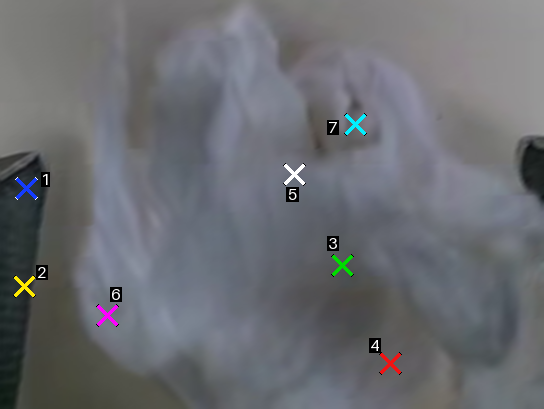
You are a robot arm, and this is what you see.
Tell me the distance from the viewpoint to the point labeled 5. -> 0.083 m
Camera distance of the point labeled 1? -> 0.091 m
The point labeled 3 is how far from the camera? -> 0.082 m
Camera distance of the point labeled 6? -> 0.083 m
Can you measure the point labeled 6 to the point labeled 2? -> 0.012 m
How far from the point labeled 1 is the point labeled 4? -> 0.047 m
